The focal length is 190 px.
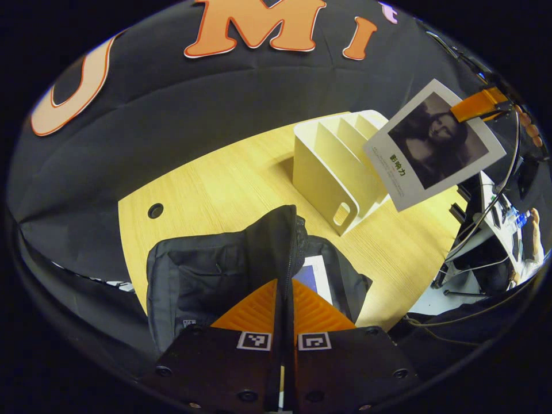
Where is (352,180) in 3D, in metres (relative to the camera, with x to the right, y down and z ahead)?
(0.184, -0.073, 0.414)

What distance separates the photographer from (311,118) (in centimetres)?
71.0

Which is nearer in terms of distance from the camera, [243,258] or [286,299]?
[286,299]

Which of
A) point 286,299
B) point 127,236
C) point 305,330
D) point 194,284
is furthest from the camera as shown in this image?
point 127,236

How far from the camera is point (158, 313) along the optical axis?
24.6 cm

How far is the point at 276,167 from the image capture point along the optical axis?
1.868ft

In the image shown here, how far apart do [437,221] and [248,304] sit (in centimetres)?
68.7

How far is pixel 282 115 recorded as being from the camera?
2.013 ft

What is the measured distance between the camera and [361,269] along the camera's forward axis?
391mm

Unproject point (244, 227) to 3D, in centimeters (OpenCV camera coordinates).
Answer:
(-7.9, 5.7, 44.7)

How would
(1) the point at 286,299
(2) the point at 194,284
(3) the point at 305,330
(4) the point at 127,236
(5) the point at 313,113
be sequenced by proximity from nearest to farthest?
1. (3) the point at 305,330
2. (1) the point at 286,299
3. (2) the point at 194,284
4. (4) the point at 127,236
5. (5) the point at 313,113

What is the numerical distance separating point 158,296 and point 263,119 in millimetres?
663

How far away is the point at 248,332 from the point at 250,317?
0.065 feet

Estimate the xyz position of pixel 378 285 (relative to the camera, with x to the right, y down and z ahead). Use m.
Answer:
(0.253, 0.220, 0.365)

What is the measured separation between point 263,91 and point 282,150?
0.247 meters

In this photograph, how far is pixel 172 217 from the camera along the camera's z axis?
46.0 centimetres

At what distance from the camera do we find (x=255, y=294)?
0.377 feet

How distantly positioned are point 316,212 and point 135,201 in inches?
22.89

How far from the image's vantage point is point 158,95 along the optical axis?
0.297m

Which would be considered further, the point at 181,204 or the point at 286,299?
the point at 181,204

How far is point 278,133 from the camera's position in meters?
0.668

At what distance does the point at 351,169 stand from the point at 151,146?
1.798ft

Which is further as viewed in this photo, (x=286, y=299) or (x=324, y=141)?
(x=324, y=141)
